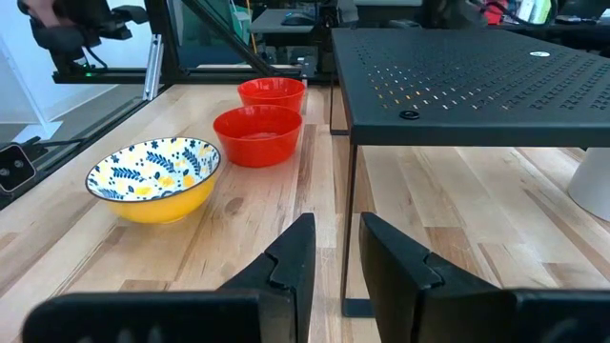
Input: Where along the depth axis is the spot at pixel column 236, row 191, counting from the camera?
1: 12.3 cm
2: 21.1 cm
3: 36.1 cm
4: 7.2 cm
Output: 3
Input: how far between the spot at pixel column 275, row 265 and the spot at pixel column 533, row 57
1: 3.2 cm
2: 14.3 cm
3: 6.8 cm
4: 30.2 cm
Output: 4
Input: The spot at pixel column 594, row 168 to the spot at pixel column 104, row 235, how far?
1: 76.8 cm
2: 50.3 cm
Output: 2
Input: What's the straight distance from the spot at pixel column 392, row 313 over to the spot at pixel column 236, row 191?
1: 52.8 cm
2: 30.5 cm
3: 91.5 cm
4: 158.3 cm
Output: 2
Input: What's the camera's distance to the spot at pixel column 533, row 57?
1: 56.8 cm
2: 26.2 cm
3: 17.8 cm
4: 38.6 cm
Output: 2
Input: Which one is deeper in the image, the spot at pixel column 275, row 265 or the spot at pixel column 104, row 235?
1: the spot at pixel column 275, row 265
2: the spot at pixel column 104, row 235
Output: 2
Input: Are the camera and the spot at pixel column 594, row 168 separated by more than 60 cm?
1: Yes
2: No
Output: 2
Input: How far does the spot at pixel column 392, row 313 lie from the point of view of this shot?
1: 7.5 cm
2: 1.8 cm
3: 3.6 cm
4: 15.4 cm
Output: 1
